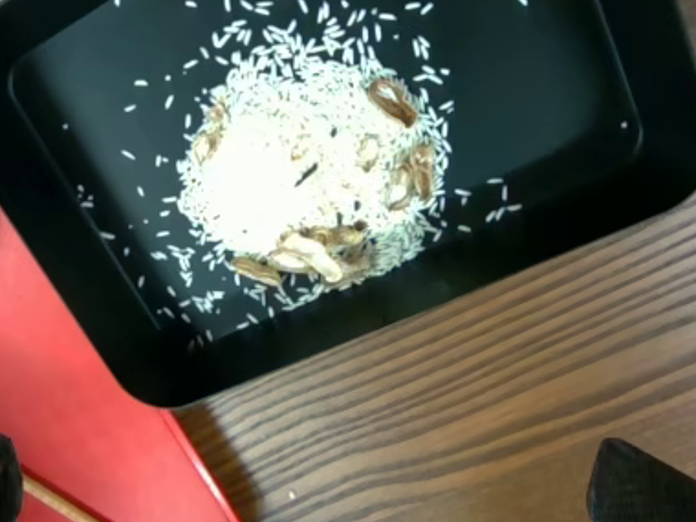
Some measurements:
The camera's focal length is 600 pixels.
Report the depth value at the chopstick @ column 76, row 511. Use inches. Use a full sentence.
The chopstick @ column 76, row 511 sits 13.8 inches from the camera.
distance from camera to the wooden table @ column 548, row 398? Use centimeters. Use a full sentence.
The distance between the lens and the wooden table @ column 548, row 398 is 31.5 centimeters.
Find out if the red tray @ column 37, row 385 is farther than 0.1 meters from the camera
yes
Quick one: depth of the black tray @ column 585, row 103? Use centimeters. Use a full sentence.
In this image, the depth of the black tray @ column 585, row 103 is roughly 25.8 centimeters.
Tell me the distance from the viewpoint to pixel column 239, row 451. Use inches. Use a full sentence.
Pixel column 239, row 451 has a depth from the camera of 13.2 inches.
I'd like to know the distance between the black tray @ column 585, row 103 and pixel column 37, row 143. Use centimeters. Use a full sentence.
In the real scene, the black tray @ column 585, row 103 and pixel column 37, row 143 are separated by 24.9 centimeters, point to point.
